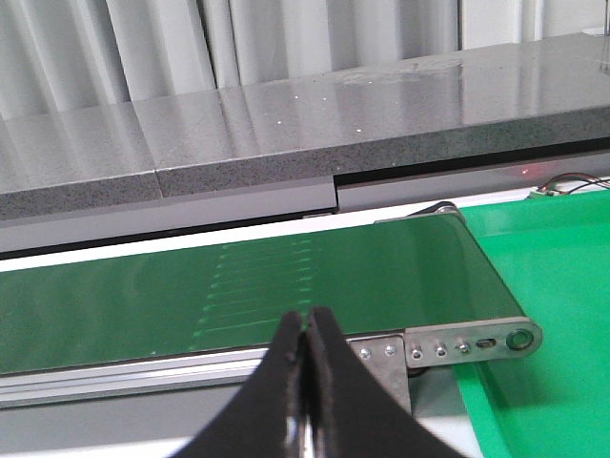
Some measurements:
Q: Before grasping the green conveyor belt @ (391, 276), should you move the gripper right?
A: Yes
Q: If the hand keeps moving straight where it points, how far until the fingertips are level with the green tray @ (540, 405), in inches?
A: 5.9 in
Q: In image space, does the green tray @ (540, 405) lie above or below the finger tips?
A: Below
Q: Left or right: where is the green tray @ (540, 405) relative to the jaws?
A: Right
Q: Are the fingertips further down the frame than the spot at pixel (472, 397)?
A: No
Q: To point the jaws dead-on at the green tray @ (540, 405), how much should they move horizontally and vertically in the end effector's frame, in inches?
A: Right: 6.0 in, down: 6.0 in
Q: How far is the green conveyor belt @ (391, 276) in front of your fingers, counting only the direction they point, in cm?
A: 21.5 cm
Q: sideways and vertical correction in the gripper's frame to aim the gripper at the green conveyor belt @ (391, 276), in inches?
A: Right: 2.4 in, down: 3.6 in
